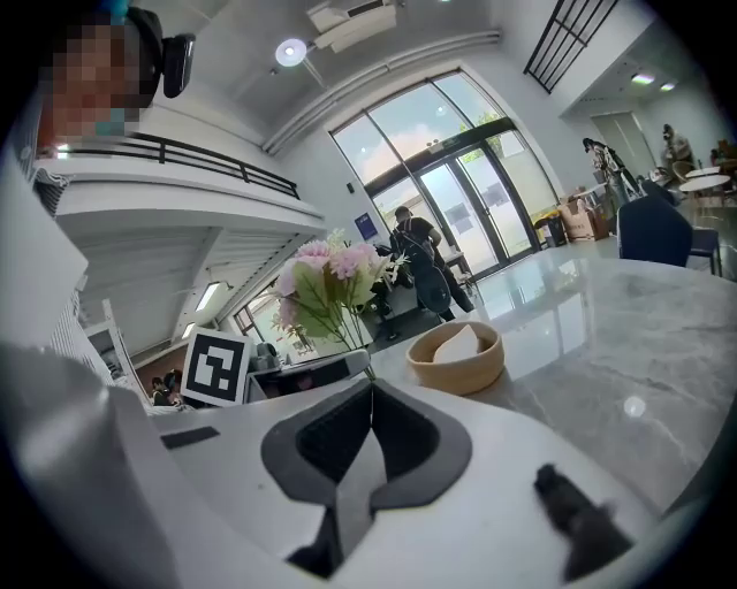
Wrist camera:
Query: How long would a straight line from point (247, 323) to the bowl at (462, 357) be (feet)? Return JSON.
Result: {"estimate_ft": 22.3}
Query: depth check: point (297, 344) vs the bowl at (462, 357), which is farther
Return JSON.
Result: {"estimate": "point (297, 344)"}
Query: depth from camera for point (443, 198)
Measure in feet. Return JSON.
Result: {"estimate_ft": 10.3}
Query: Would you say point (516, 408) sits under 0.39 feet away from the camera? Return JSON.
Result: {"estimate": false}
